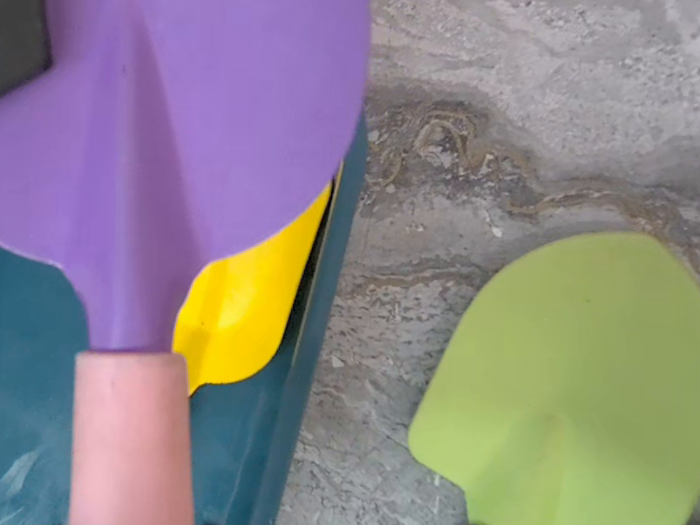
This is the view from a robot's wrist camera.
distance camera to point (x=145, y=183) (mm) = 83
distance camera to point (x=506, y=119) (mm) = 244
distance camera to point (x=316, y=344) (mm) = 164
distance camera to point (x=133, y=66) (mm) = 82
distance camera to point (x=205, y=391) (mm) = 222
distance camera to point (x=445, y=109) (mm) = 244
